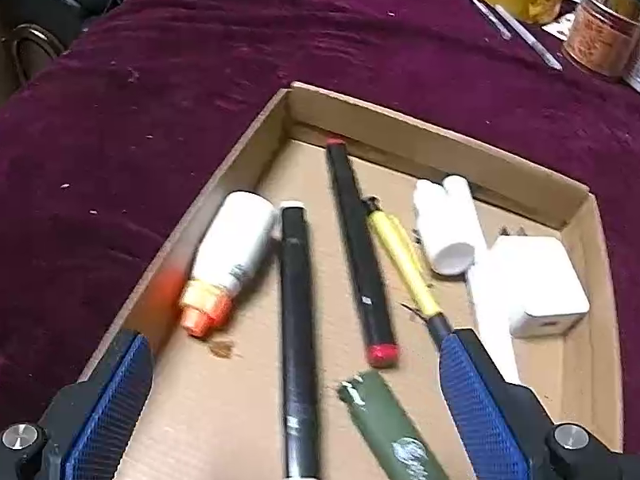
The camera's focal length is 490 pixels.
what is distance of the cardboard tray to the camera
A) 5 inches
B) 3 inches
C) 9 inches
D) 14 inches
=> C
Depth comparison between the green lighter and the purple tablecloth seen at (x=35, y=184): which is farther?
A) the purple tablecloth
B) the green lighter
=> A
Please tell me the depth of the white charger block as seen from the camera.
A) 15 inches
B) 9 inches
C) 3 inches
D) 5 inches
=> B
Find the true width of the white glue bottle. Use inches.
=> 1 inch
